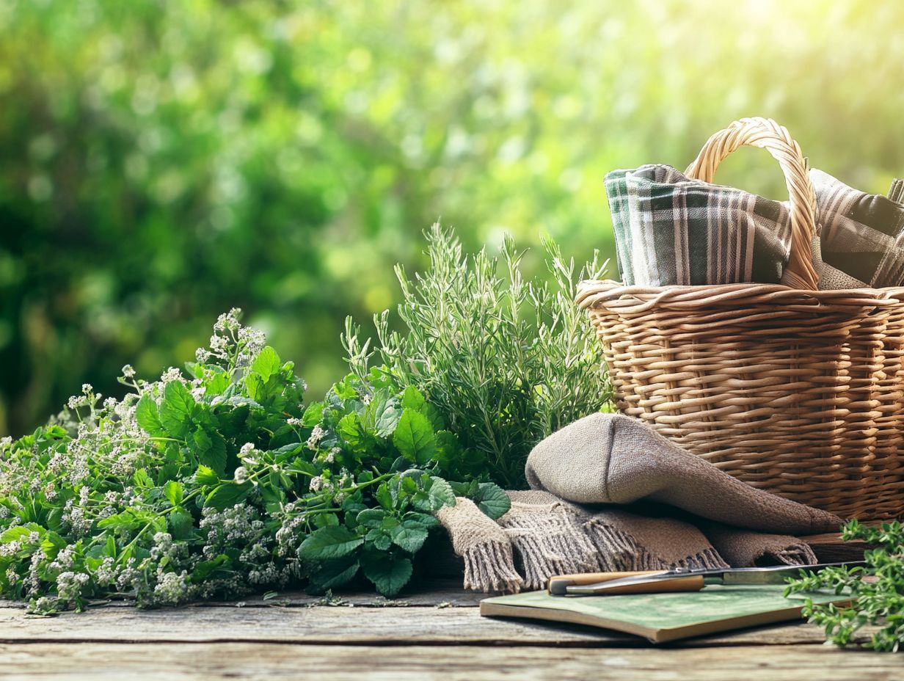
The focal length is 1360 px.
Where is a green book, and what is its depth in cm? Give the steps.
Location: (662, 609)
Opposite edges: (480, 611), (849, 600)
Apparent size = sqrt((849 - 480)^2 + (611 - 600)^2) = 369 px
Actual size: about 25.2 cm
Distance from the camera = focal length * actual size / apparent size = 1360 * 25.2 / 369 = 92.9 cm
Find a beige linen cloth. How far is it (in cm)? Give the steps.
Location: (624, 514)
Opposite edges: (436, 516), (841, 519)
Apparent size = sqrt((841 - 436)^2 + (519 - 516)^2) = 405 px
Actual size: about 31.6 cm
Distance from the camera = focal length * actual size / apparent size = 1360 * 31.6 / 405 = 106.1 cm
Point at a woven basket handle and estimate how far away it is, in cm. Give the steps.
Location: (792, 179)
Opposite edges: (734, 123), (817, 286)
Apparent size = sqrt((817 - 734)^2 + (286 - 123)^2) = 183 px
Actual size: about 15.4 cm
Distance from the camera = focal length * actual size / apparent size = 1360 * 15.4 / 183 = 114.4 cm
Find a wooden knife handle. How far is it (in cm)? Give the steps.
Location: (643, 588)
Opposite edges: (548, 583), (701, 583)
Apparent size = 701 - 548 = 153 px
Actual size: about 11.0 cm
Distance from the camera = focal length * actual size / apparent size = 1360 * 11.0 / 153 = 97.8 cm
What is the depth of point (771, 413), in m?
1.133
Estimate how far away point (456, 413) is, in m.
1.251
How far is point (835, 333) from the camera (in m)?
1.118
